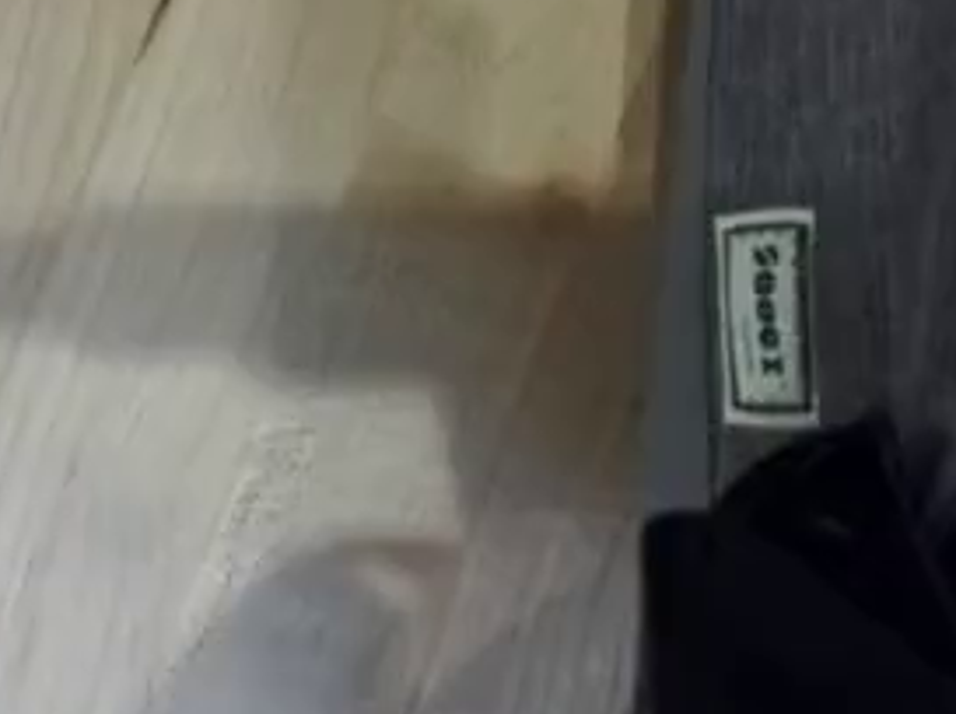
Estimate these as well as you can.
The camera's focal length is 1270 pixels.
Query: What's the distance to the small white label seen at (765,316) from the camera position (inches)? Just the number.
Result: 8.1
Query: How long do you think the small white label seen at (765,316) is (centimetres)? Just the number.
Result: 3.6
